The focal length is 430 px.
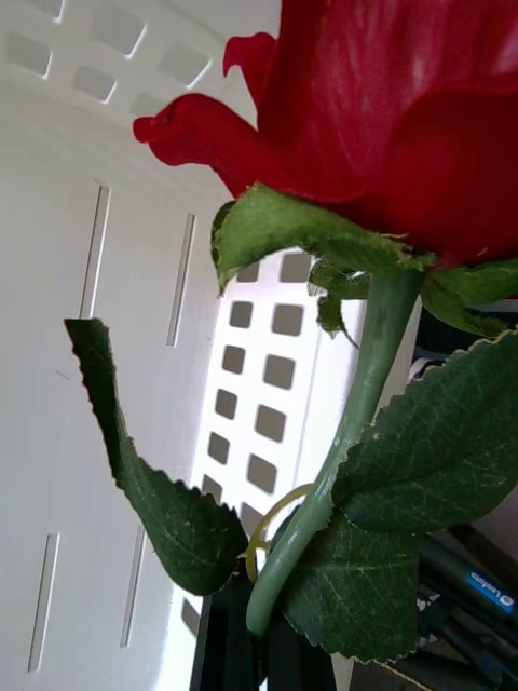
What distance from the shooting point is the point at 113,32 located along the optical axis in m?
0.150

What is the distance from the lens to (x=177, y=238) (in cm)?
23.3

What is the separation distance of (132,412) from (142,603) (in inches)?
4.53

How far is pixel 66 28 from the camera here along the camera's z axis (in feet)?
0.493

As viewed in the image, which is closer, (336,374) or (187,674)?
(336,374)

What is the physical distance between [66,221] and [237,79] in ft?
0.337

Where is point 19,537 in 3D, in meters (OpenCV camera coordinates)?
(-0.116, 0.094, 0.208)

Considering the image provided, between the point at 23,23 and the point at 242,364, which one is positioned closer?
the point at 23,23

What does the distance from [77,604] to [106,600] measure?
0.016 metres

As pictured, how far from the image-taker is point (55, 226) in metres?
0.202

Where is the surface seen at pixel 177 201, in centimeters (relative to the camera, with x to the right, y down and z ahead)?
(-4.1, -7.9, 23.0)

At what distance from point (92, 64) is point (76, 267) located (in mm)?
87

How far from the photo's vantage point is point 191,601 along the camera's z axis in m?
0.240

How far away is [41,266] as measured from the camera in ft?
0.657

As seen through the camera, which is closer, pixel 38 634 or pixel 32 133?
pixel 32 133

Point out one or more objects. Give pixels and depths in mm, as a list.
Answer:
- basket (118,270): 219 mm

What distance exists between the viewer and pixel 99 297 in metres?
0.216

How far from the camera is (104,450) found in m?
0.226
